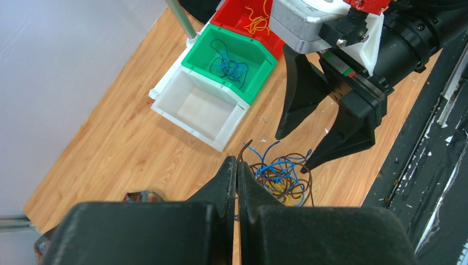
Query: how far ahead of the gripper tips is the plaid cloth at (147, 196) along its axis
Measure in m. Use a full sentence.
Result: In the pointing direction, the distance still to close between the jaws and the plaid cloth at (147, 196) is 0.146 m.
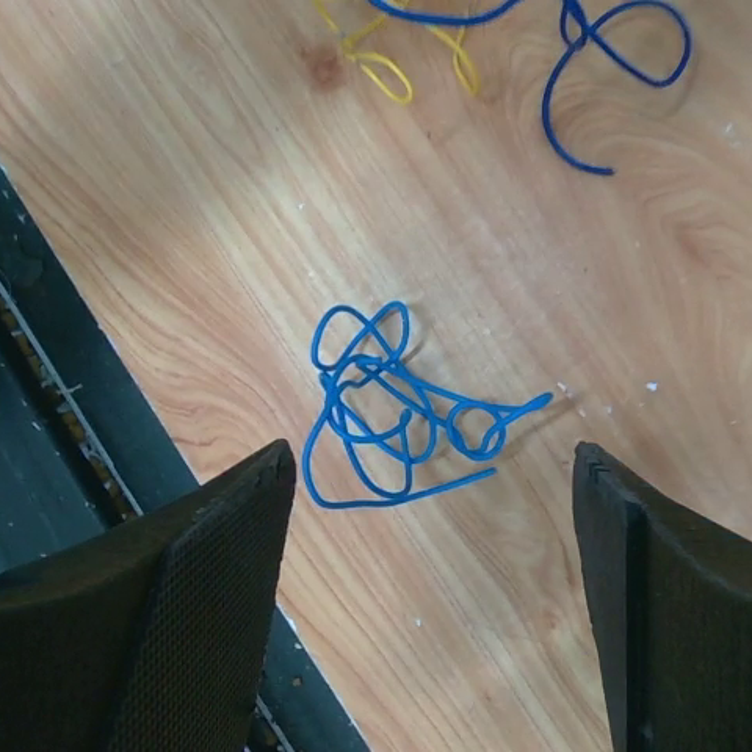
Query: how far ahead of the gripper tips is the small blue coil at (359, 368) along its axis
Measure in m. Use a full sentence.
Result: In the pointing direction, the distance still to close between the jaws and the small blue coil at (359, 368) is 0.057 m.
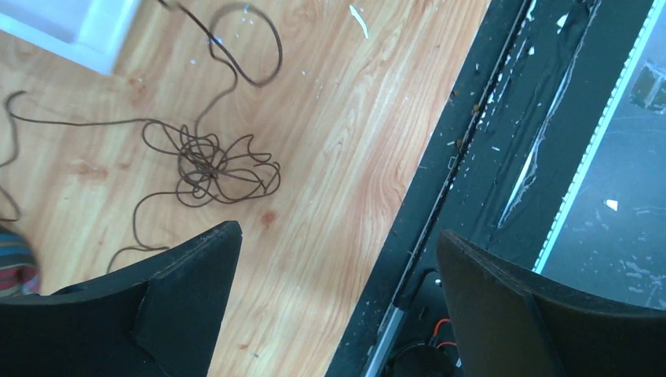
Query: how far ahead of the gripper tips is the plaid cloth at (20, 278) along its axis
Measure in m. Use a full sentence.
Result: In the pointing direction, the distance still to close between the jaws and the plaid cloth at (20, 278) is 0.045 m.
